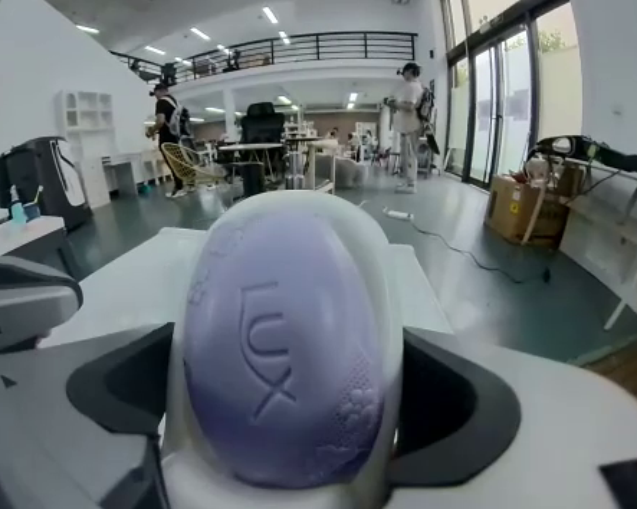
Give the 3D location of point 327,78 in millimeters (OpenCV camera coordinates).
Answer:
(340, -4266, 4302)

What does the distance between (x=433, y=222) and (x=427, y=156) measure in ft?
9.079

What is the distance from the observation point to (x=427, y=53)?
3546mm

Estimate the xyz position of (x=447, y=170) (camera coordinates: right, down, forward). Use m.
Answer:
(2.973, -1.789, 4.390)

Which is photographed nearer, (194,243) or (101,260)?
(194,243)

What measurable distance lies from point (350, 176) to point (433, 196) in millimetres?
1163

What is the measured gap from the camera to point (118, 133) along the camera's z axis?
2476 mm

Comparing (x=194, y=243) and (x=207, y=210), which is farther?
(x=207, y=210)

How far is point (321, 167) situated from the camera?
9.881 ft

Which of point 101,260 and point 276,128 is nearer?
point 101,260

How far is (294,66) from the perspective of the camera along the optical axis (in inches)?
162.55

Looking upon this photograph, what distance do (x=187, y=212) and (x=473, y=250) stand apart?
2650mm

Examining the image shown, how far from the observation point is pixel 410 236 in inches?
64.62

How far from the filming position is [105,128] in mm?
2196

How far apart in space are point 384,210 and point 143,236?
7.542 feet

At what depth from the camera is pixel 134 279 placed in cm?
31.8

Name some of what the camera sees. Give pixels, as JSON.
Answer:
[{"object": "purple soap bar", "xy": [283, 340]}]

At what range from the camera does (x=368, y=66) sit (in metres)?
4.097
